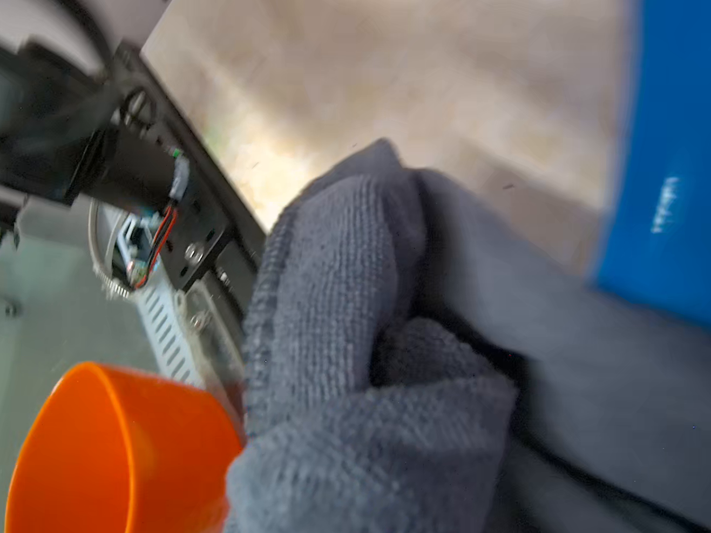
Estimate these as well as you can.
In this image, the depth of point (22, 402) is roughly 40.7 centimeters.
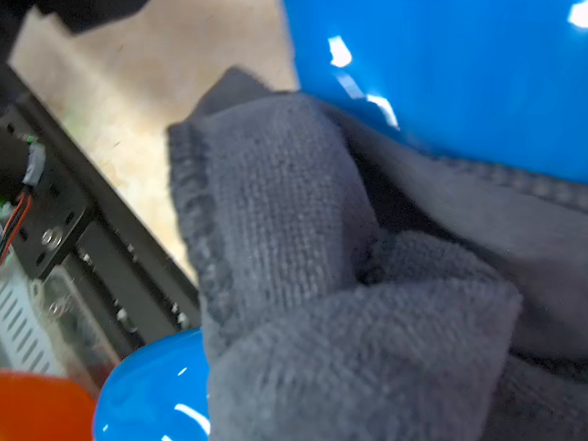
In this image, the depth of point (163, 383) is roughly 18.0 centimeters.
